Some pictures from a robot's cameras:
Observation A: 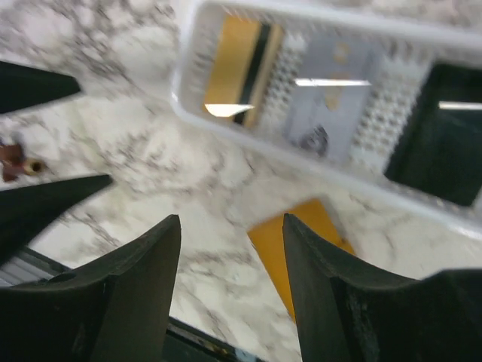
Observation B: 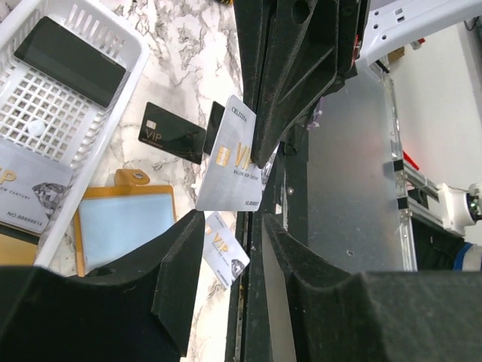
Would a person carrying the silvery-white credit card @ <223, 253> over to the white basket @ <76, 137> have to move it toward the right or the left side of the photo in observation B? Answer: left
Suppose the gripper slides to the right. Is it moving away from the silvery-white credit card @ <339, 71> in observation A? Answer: no
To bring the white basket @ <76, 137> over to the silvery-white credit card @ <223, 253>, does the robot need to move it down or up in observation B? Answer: down
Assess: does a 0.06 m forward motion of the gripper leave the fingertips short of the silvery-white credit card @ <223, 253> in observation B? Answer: yes
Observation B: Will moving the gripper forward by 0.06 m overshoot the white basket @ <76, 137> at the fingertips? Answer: no
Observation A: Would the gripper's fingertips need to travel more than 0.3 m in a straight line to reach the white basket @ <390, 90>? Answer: no
